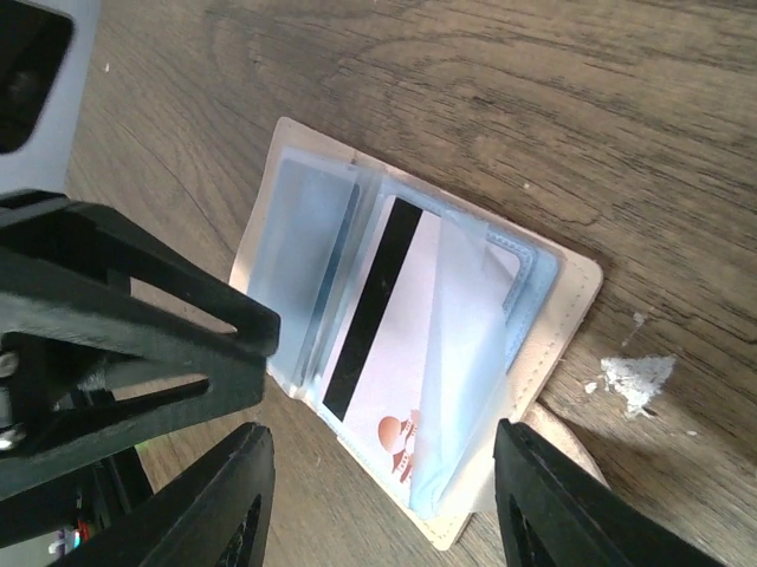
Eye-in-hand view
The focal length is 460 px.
(1) Where does the small white scuff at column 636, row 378 lie, in inches, relative to the point between the gripper's closed fingertips? Use camera axes x right, y up, z backward.
Solution: 2.5, 0.4, -0.8
